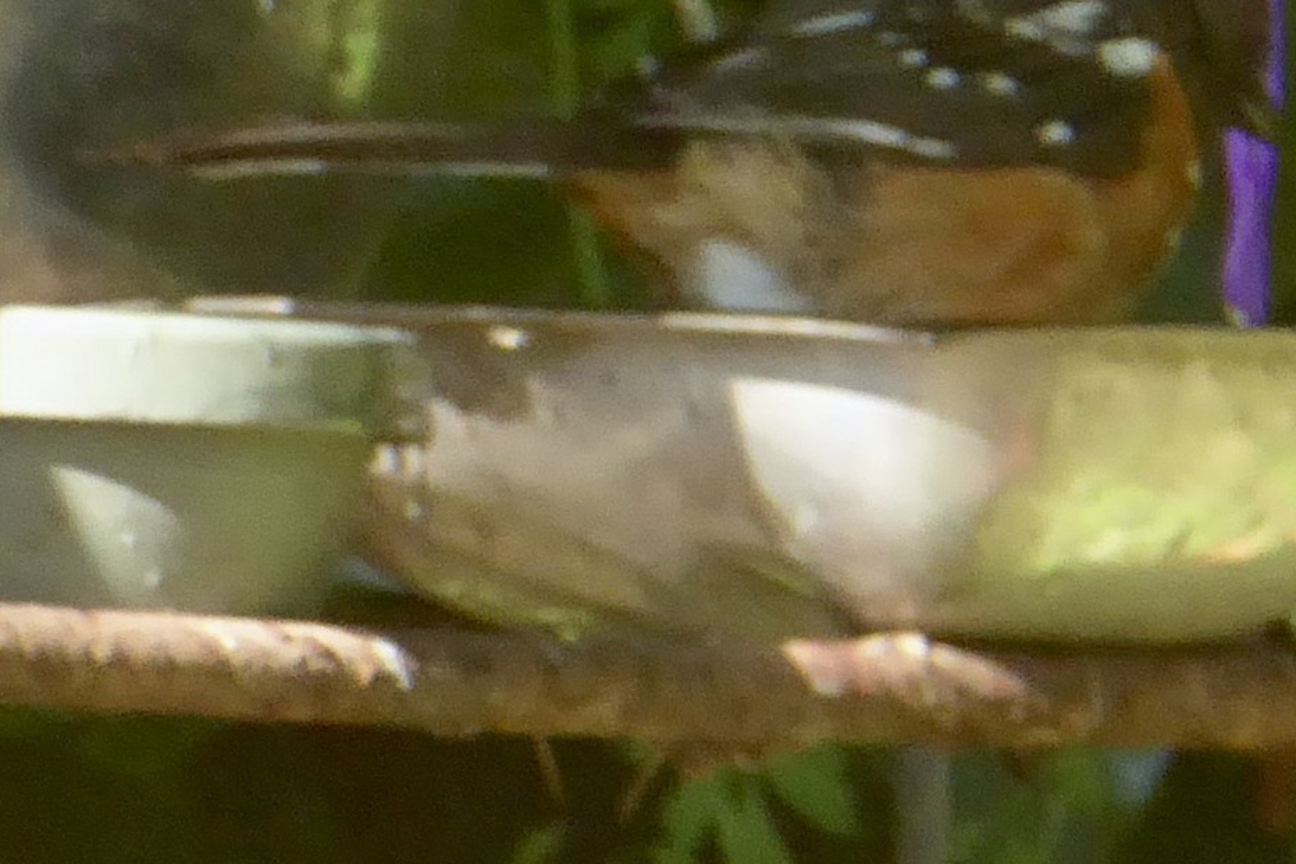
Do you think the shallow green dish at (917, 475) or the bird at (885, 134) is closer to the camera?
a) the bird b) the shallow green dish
b
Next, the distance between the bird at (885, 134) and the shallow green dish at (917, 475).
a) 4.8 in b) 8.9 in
a
